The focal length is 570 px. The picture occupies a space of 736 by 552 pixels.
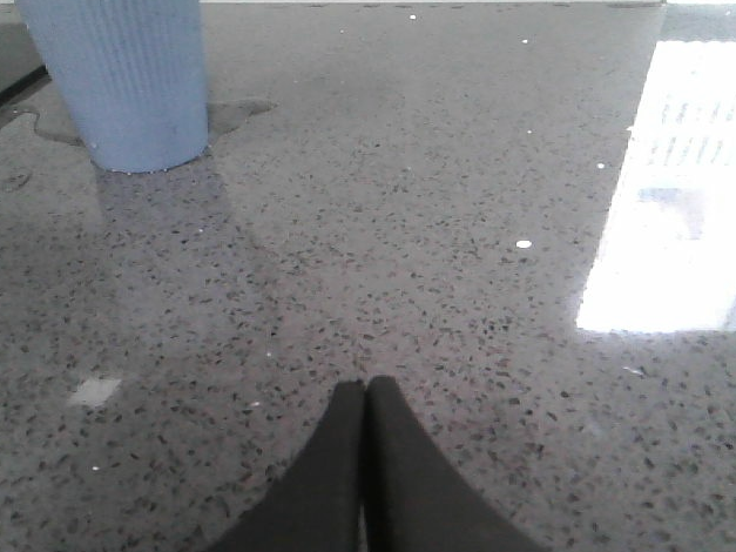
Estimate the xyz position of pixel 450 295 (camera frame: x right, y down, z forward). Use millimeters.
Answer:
(29, 7, 203)

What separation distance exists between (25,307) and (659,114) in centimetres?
32.7

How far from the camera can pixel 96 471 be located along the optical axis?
149mm

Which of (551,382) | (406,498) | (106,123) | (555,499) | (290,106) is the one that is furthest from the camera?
(290,106)

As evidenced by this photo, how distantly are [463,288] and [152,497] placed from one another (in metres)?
0.12

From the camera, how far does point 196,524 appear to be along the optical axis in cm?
13.8

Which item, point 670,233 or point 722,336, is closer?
point 722,336

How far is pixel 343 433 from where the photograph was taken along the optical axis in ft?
0.29

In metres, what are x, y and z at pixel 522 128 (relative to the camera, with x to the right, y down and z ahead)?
(0.085, -0.080, 0.313)

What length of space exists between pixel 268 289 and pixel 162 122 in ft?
0.38

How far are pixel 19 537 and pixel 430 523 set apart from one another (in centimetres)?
11.8

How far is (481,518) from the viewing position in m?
0.07

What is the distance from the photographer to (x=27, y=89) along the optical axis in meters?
0.36

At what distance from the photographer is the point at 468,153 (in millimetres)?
289

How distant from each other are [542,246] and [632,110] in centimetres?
15.9

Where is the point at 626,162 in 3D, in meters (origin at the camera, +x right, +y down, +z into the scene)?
(0.126, -0.055, 0.281)

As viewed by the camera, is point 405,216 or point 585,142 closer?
point 405,216

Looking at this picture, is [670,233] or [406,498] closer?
[406,498]

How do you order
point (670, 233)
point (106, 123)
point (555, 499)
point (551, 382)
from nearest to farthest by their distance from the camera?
point (555, 499) → point (551, 382) → point (670, 233) → point (106, 123)

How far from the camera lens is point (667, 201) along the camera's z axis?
0.829 feet

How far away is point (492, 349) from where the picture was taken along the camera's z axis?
0.598ft

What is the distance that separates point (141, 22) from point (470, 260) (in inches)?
6.57

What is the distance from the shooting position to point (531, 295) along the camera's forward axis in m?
0.20
